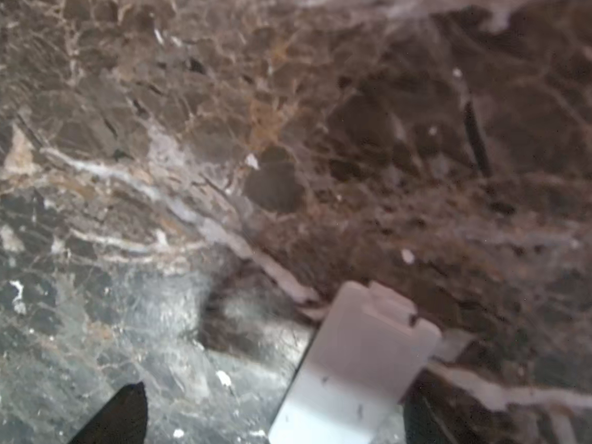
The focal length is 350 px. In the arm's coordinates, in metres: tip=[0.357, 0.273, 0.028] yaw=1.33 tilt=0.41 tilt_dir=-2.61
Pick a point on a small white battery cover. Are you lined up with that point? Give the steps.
Small white battery cover: at (369, 353)
Where the gripper would land: (281, 376)
Error right in the image ≈ 0.025 m
Error up in the image ≈ 0.013 m
Image right, in the arm's axes = (cos(yaw), sin(yaw)) = (cos(1.33), sin(1.33)) = (0.238, 0.971)
Image up, in the arm's axes = (-sin(yaw), cos(yaw)) = (-0.971, 0.238)
Move = error right × image right + error up × image up = 0.025 × (0.238, 0.971) + 0.013 × (-0.971, 0.238) = (-0.007, 0.027) m
Target = tip + move = (0.357, 0.273) + (-0.007, 0.027) = (0.350, 0.300) m
Distance to move = √((-0.007)² + 0.027²) = 0.028 m
Lined up (within 0.02 m)? 0.028 ≥ 0.02, so no
